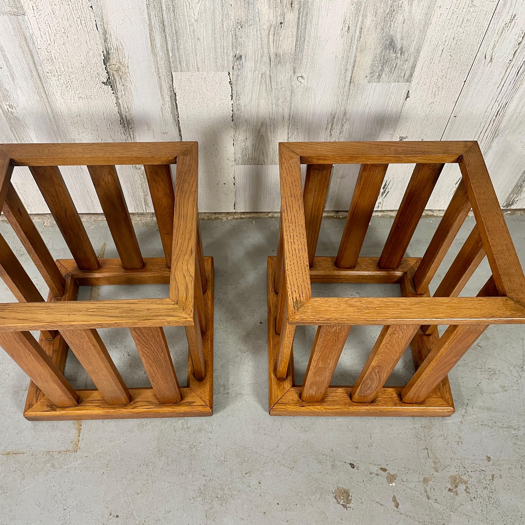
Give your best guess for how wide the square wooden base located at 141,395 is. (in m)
approximately 0.43 m
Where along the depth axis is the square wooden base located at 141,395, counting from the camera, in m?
approximately 1.34 m
